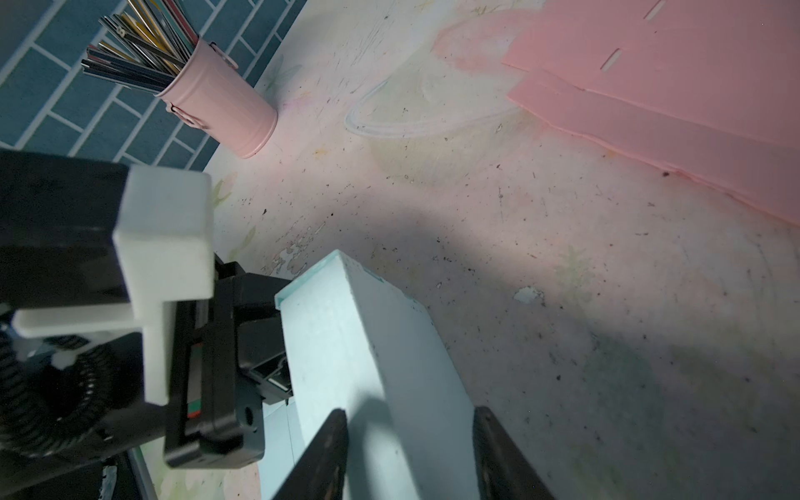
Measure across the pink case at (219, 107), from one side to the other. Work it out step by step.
True size ≈ 8.5 cm
Edges: (202, 129), (243, 78)
Size in pixels = √((243 − 202)² + (129 − 78)²) = 65 px
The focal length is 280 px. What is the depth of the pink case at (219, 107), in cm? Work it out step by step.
Distance = focal length × true size ÷ size in pixels = 280 × 8.5 ÷ 65 = 36.6 cm
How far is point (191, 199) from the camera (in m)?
0.084
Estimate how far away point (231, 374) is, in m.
0.120
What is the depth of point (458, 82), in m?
0.280
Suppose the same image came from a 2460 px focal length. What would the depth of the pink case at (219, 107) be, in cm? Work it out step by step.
Distance = focal length × true size ÷ size in pixels = 2460 × 8.5 ÷ 65 = 321.7 cm
